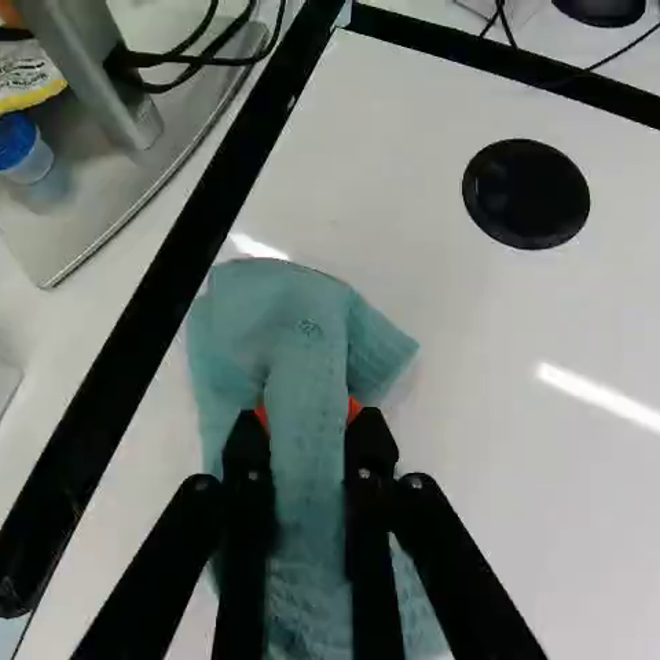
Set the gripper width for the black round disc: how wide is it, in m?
0.090 m.
